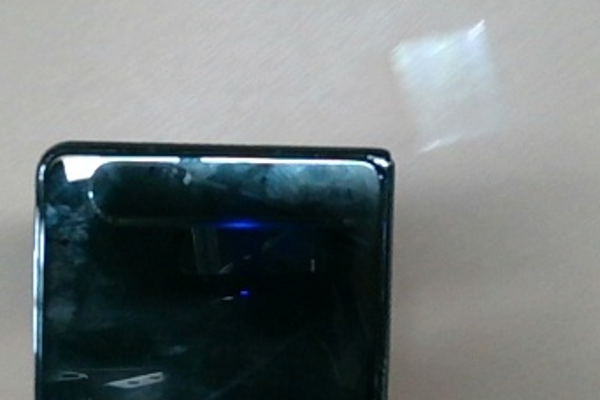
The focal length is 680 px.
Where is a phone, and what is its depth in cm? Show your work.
Position in the image: (209, 283)
Edges: (37, 387), (385, 394)
Size in the image = √((385 - 37)² + (394 - 387)²) = 348 px
Actual size ≈ 6.8 cm
Depth = focal length · actual size / size in the image = 680 · 6.8 / 348 = 13.3 cm
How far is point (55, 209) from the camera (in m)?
0.131
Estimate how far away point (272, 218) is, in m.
0.130
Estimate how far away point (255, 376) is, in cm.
13.2
